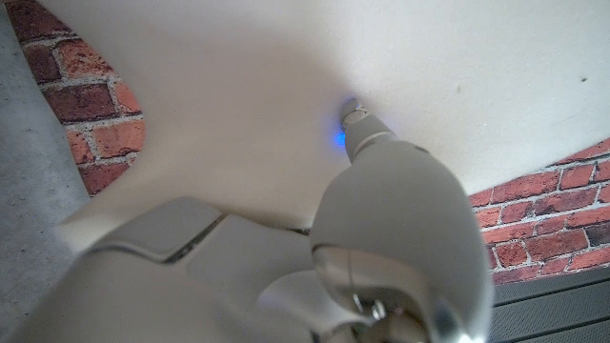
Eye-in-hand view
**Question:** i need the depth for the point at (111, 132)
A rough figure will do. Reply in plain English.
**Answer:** That's 42 cm.

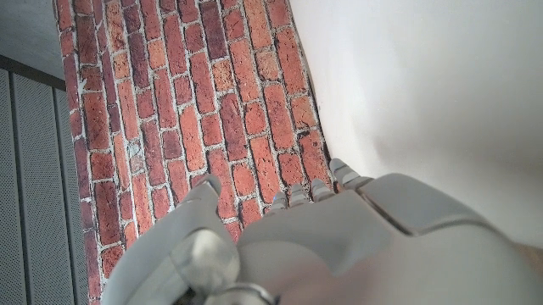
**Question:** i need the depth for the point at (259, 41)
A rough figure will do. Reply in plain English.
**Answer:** That's 56 cm.

